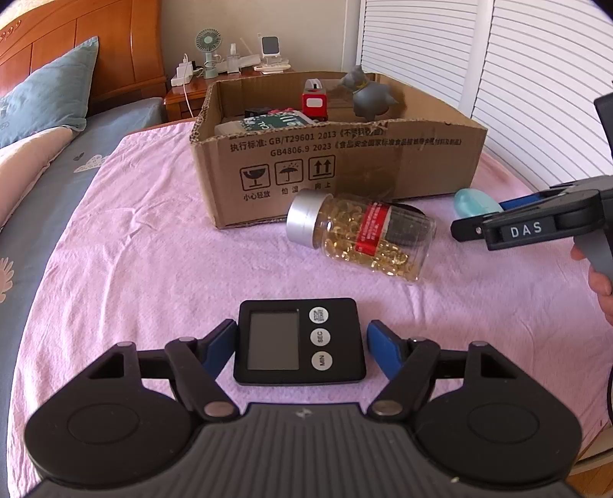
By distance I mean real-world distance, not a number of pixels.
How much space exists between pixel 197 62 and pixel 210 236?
1.11 metres

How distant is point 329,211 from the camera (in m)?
0.17

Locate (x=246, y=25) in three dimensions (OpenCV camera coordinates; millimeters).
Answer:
(-236, -963, 874)

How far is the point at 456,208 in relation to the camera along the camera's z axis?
0.745 ft

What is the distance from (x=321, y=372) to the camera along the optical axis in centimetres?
13.4

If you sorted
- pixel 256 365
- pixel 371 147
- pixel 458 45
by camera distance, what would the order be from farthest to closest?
pixel 458 45
pixel 371 147
pixel 256 365

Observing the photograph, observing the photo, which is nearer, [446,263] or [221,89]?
[446,263]

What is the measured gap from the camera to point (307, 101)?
28.6 centimetres

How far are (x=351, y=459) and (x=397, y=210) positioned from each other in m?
0.15

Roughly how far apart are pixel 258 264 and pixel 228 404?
0.14 m

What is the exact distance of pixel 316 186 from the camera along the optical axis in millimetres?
207

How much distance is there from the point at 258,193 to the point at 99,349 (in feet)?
0.51

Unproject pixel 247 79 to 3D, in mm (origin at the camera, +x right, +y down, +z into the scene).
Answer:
(-78, -246, 332)

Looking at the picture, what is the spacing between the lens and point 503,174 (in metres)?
0.29

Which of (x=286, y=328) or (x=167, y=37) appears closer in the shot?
(x=286, y=328)

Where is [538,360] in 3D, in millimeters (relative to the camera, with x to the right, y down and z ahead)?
(161, 70, 135)

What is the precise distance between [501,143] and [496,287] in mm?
491

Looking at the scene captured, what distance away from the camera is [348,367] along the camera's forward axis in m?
0.14

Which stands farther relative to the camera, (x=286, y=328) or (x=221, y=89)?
(x=221, y=89)

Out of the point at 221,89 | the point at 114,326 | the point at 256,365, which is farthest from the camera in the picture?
the point at 221,89

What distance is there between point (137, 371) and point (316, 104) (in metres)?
0.31

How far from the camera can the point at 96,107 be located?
756 mm

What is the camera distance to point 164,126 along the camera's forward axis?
38.6 centimetres
